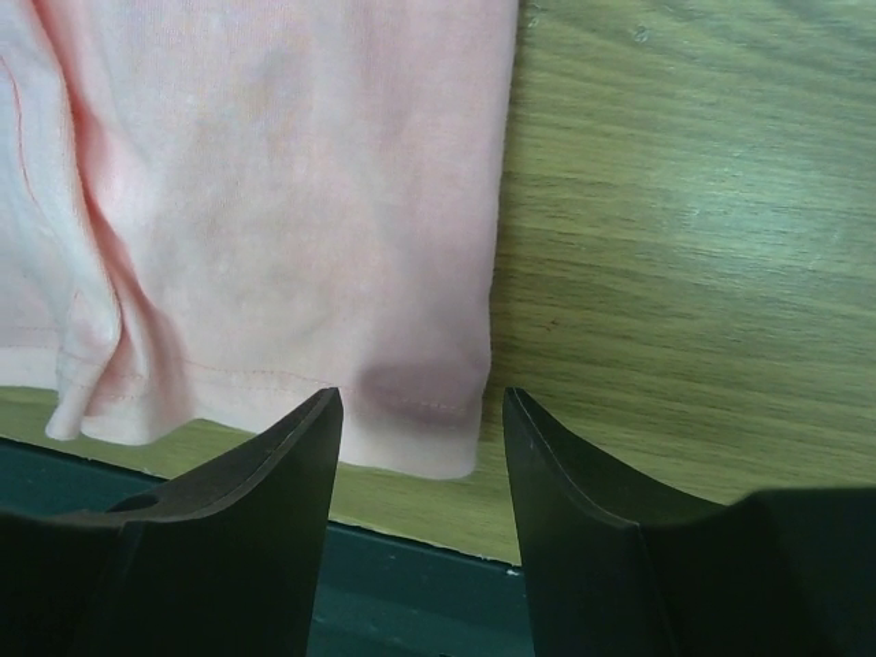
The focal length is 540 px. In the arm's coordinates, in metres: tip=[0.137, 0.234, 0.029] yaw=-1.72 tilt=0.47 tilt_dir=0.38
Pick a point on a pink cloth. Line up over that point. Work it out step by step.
Pink cloth: at (251, 188)
Going straight down, the gripper lands at: (431, 378)
Error right in the picture ≈ -0.050 m
Error up in the picture ≈ 0.054 m
Picture right, in the arm's axes = (cos(yaw), sin(yaw)) = (cos(-1.72), sin(-1.72)) = (-0.149, -0.989)
Picture up, in the arm's axes = (-sin(yaw), cos(yaw)) = (0.989, -0.149)
Move = error right · picture right + error up · picture up = -0.050 · (-0.149, -0.989) + 0.054 · (0.989, -0.149) = (0.061, 0.041) m
Target = tip + move = (0.137, 0.234) + (0.061, 0.041) = (0.198, 0.275) m
Length of the move = √(0.061² + 0.041²) = 0.073 m
Lined up before the move (within 0.02 m)? 0.073 ≥ 0.02, so no
